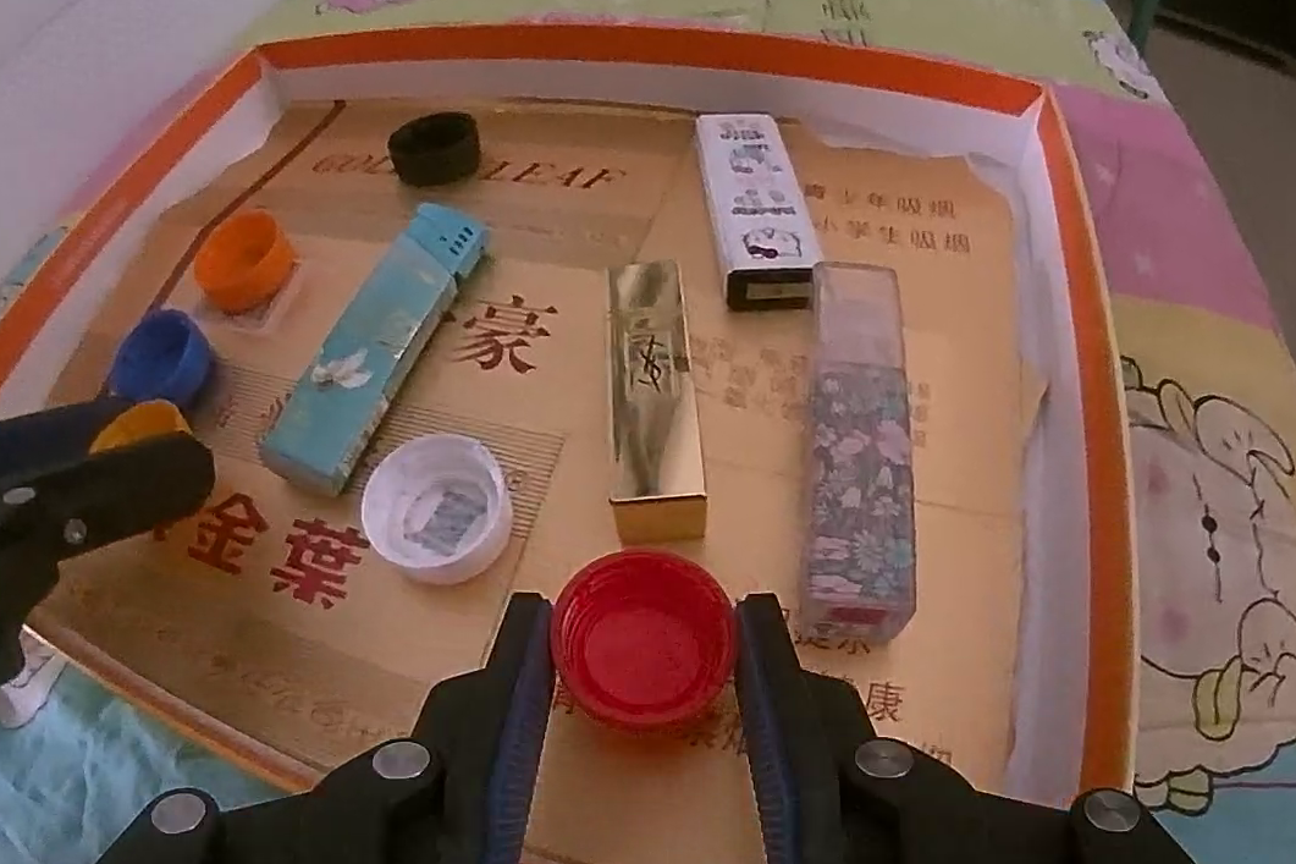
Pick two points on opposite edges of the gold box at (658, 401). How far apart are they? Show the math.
Real size ≈ 1.7 cm
Endpoints: (609, 405), (695, 399)
Size in the image = √((695 - 609)² + (405 - 399)²) = 86 px
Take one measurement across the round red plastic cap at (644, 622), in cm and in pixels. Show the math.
Real size ≈ 3.0 cm
Endpoints: (644, 550), (644, 730)
Size in the image = 730 - 550 = 180 px
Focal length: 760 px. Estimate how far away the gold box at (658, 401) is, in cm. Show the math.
Distance from the camera = focal length · real size / size in the image = 760 · 1.7 / 86 = 15.0 cm
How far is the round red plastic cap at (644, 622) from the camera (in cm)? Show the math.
Distance from the camera = focal length · real size / size in the image = 760 · 3.0 / 180 = 12.7 cm
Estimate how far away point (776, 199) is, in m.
0.192
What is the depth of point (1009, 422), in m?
0.160
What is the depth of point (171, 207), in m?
0.233
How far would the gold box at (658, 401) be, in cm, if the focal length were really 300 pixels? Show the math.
Distance from the camera = focal length · real size / size in the image = 300 · 1.7 / 86 = 5.9 cm
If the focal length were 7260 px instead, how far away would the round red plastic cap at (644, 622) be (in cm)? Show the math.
Distance from the camera = focal length · real size / size in the image = 7260 · 3.0 / 180 = 121.0 cm
